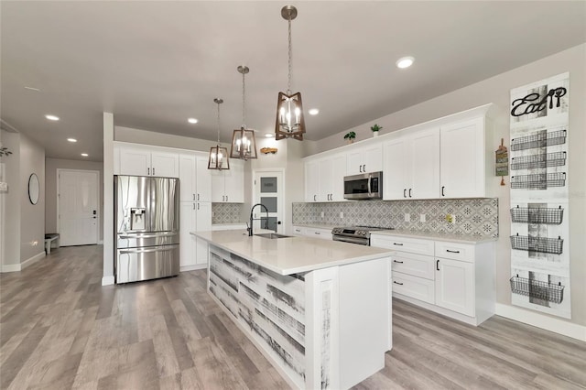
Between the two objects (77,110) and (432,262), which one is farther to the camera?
(77,110)

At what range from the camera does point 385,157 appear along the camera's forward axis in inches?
154

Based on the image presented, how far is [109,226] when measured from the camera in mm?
4082

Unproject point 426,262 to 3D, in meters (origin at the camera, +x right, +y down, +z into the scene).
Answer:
(1.60, 0.81, 3.08)

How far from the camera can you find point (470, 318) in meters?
2.69

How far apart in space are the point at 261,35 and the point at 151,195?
11.0ft

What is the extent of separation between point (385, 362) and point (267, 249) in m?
1.31

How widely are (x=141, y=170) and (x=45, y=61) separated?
2164 millimetres

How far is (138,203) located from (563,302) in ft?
18.2

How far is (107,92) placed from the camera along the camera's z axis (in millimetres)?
3289

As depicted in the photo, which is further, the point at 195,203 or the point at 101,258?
the point at 101,258

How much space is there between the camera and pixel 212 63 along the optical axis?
2641 mm

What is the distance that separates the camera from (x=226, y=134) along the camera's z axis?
17.4 feet

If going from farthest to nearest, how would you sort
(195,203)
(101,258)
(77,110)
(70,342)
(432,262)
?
(101,258) → (195,203) → (77,110) → (432,262) → (70,342)

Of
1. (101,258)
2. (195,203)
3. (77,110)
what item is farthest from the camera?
(101,258)

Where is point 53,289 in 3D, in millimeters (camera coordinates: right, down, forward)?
(-3587, 1420, 3840)

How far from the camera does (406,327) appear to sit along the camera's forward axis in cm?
264

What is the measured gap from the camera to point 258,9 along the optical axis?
1.90m

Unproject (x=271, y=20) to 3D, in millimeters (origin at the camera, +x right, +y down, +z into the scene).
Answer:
(-170, -1374, 2020)

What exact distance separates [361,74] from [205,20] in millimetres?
1700

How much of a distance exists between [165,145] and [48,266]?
3.48m

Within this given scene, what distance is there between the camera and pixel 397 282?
3.41m
